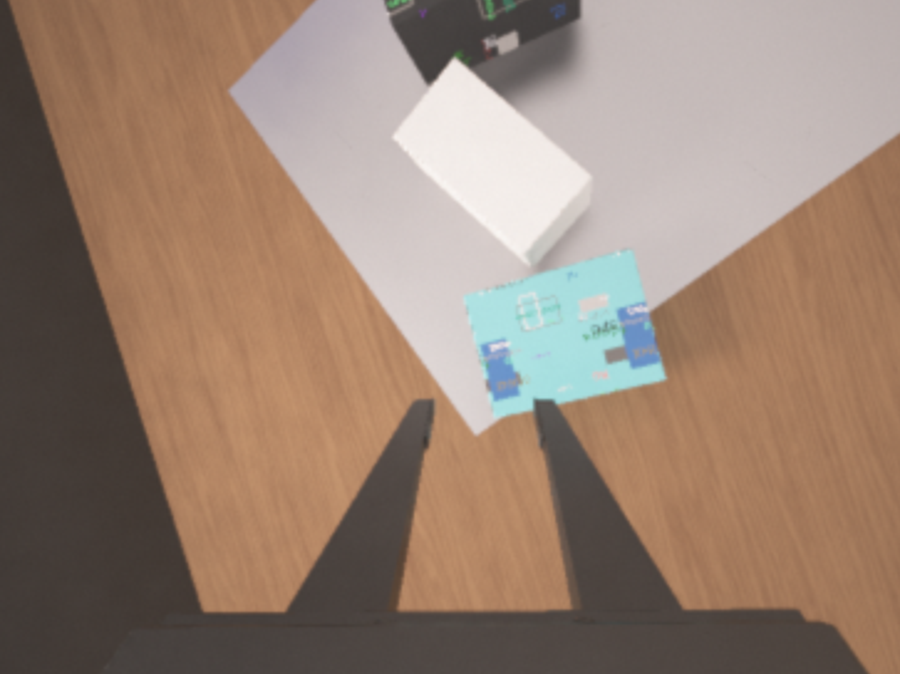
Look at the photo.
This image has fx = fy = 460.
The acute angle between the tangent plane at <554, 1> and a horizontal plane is 90 deg.
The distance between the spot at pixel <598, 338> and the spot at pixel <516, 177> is 0.10 m.
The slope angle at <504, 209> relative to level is 0 deg.
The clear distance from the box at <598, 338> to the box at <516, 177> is 0.01 m.
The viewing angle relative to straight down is 15 deg.
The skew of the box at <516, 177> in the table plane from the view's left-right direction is 43 deg.
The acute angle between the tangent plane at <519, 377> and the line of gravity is 90 deg.
